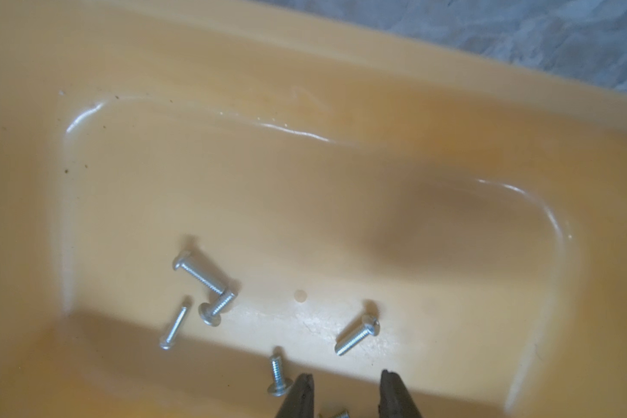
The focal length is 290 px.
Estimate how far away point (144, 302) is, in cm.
13.8
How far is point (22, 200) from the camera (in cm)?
12.1
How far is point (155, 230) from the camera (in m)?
0.129
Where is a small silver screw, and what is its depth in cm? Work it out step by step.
Pixel: (369, 328)
Endpoints: (344, 353), (376, 318)
Apparent size = sqrt((376 - 344)^2 + (353 - 318)^2) = 47 px
Physical size ≈ 2.3 cm
Depth = focal length * physical size / apparent size = 290 * 2.3 / 47 = 14.2 cm
